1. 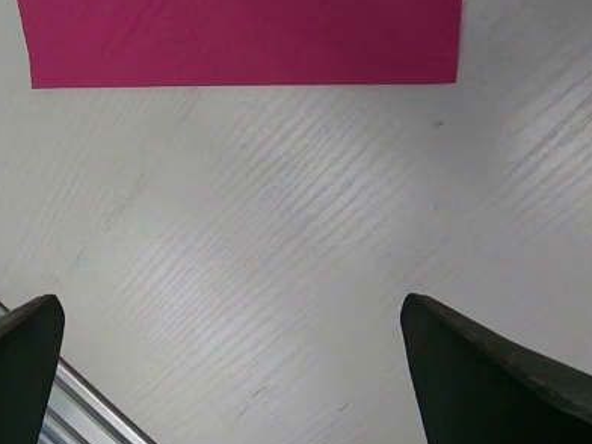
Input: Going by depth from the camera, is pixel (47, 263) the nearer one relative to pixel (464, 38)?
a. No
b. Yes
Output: a
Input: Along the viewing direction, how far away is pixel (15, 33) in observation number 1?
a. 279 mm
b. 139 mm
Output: a
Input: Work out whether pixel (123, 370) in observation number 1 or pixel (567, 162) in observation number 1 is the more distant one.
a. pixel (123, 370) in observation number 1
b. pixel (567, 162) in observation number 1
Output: a
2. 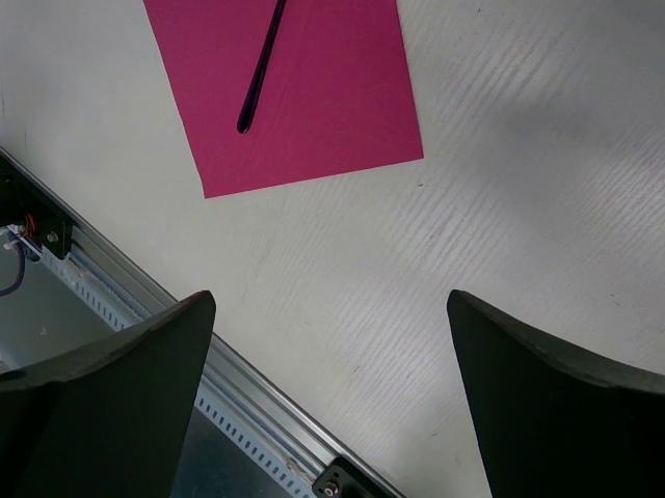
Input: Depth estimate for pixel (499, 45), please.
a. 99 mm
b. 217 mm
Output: b
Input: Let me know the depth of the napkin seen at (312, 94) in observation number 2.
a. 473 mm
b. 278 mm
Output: b
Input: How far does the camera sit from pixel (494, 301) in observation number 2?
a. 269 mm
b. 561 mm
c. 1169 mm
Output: a
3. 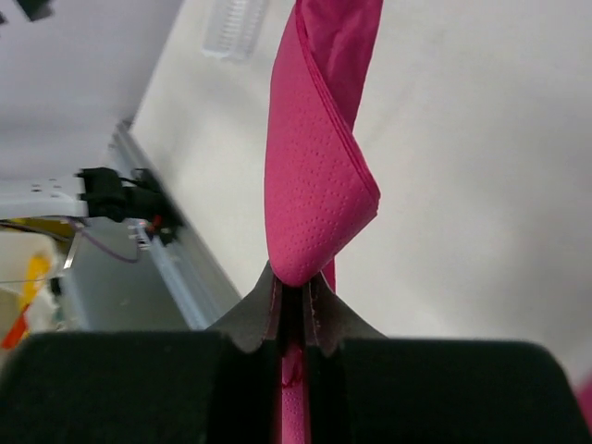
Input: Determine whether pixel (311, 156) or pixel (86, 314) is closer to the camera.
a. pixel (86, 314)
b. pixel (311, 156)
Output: b
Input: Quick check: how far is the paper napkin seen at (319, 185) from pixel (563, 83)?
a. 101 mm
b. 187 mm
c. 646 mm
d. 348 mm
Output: d
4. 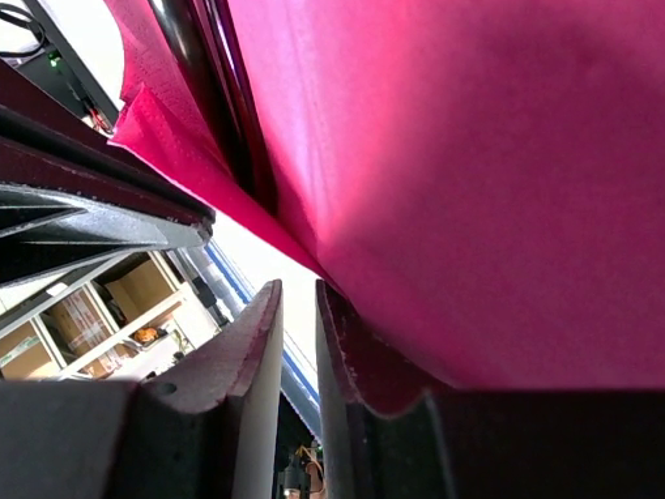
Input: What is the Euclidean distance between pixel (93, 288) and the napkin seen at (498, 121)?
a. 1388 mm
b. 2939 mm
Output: b
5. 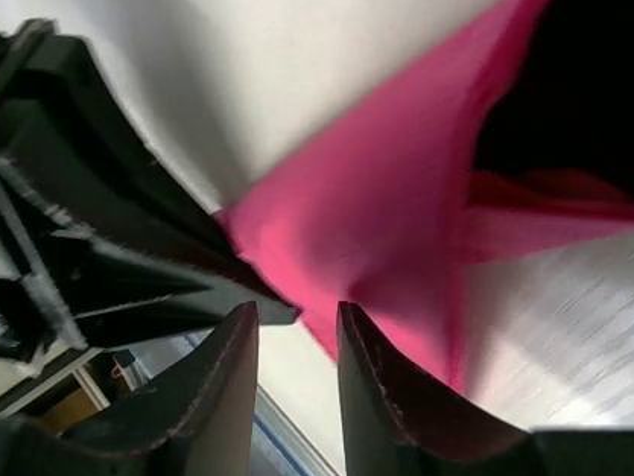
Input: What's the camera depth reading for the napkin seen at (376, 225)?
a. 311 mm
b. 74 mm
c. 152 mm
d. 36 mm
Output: c
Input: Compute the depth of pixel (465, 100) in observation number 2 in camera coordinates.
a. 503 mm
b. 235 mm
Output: b
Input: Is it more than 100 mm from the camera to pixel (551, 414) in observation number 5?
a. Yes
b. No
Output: a
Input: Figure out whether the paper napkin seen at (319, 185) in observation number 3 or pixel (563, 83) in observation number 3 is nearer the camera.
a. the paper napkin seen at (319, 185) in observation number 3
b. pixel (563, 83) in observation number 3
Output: a
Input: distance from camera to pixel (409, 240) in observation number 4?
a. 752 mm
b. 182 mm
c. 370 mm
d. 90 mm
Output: d
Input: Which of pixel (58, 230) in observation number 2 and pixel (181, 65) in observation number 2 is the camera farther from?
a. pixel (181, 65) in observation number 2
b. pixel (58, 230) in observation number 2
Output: b
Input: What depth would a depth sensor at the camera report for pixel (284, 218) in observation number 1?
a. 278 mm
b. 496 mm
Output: a
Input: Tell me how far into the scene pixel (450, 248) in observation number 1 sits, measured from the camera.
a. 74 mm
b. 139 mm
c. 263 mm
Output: c
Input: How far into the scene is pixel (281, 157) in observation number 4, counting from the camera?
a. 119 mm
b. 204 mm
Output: a
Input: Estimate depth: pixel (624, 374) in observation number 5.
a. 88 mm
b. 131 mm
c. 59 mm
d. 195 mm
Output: b
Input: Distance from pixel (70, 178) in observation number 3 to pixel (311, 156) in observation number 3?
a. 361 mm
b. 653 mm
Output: b
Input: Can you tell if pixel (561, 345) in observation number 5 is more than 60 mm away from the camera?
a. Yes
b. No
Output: a
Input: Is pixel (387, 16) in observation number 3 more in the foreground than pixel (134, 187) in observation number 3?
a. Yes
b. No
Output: a
